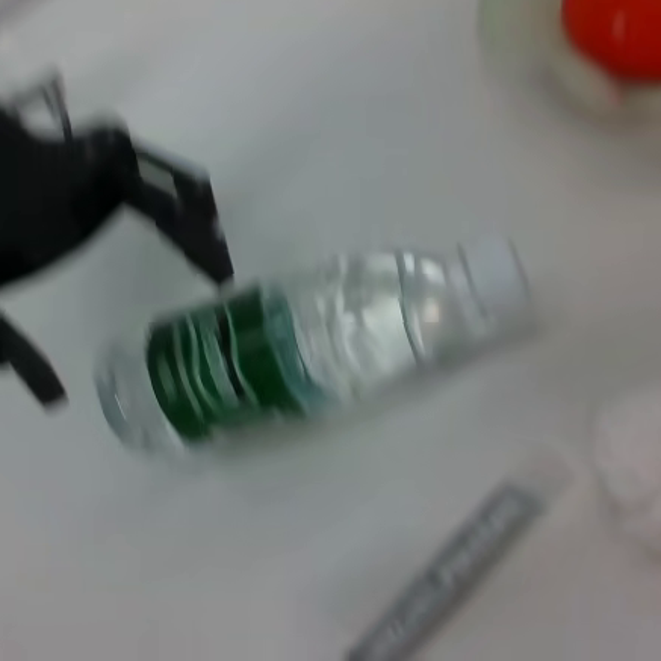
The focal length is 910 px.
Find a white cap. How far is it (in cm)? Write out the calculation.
Location: (495, 271)
Endpoints: (473, 293), (524, 274)
Size in the image = sqrt((524 - 473)^2 + (293 - 274)^2) = 54 px
True size: about 2.0 cm
Distance from the camera = focal length * true size / size in the image = 910 * 2.0 / 54 = 33.7 cm
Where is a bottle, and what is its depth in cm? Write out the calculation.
Location: (303, 344)
Endpoints: (104, 413), (523, 272)
Size in the image = sqrt((523 - 104)^2 + (413 - 272)^2) = 442 px
True size: about 17.8 cm
Distance from the camera = focal length * true size / size in the image = 910 * 17.8 / 442 = 36.6 cm
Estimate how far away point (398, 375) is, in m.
0.37
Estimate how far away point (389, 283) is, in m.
0.36
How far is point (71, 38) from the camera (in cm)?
73.7
